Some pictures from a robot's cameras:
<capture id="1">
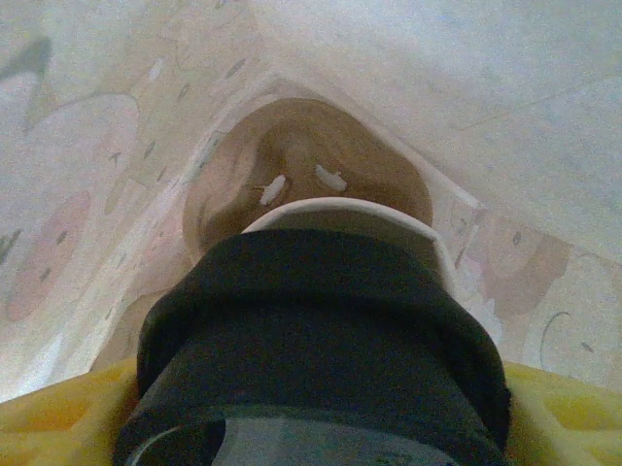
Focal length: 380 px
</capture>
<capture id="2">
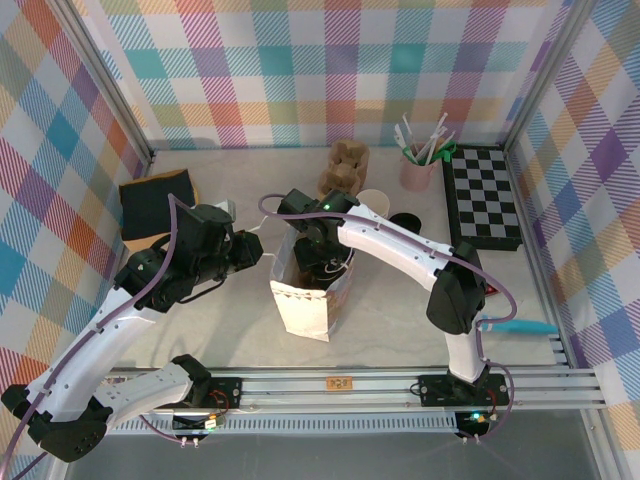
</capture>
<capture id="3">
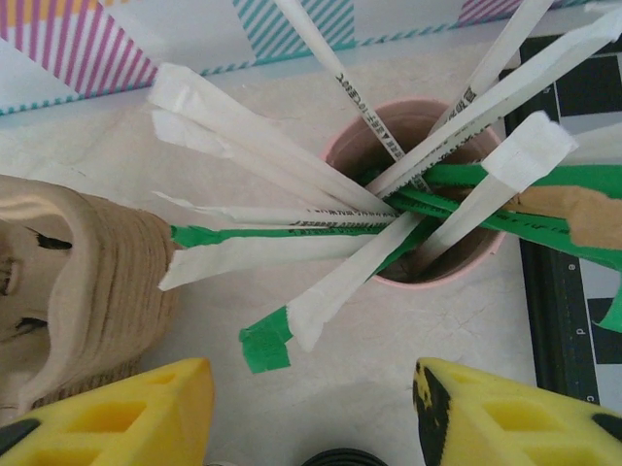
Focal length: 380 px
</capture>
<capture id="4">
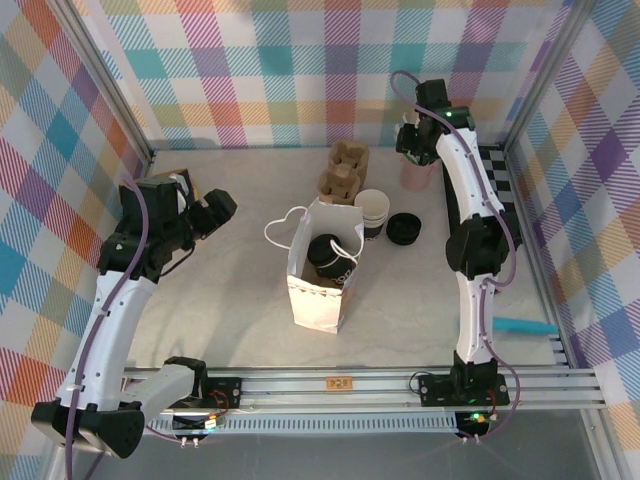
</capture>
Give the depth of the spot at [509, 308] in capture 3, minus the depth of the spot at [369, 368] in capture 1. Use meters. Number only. 0.222
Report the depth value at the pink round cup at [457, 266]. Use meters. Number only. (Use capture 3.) 0.192
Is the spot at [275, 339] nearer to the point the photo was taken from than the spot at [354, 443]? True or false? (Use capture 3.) True.
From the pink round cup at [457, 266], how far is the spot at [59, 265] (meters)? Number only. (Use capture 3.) 0.217
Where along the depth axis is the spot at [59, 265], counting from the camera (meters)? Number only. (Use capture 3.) 0.215
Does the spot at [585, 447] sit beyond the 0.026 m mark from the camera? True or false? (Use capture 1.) True.
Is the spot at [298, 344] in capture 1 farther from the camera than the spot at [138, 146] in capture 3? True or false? False.
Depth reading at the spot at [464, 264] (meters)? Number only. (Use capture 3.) 0.185
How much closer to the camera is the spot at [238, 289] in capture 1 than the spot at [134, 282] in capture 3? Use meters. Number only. 0.144
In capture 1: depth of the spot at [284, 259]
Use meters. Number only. 0.074
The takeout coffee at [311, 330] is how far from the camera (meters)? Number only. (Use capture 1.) 0.061
